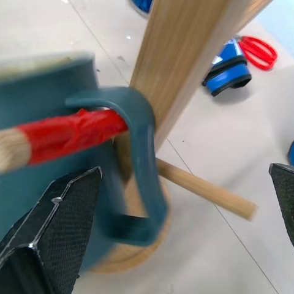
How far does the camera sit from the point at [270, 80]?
Its depth is about 45.3 centimeters.
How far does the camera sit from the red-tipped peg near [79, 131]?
Its depth is about 7.4 centimeters.
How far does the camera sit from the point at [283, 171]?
Its depth is about 8.8 centimeters.
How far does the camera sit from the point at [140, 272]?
Its depth is about 22.1 centimeters.
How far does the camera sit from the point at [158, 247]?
Its depth is about 23.4 centimeters.
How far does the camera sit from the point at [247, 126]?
Its depth is about 36.0 centimeters.
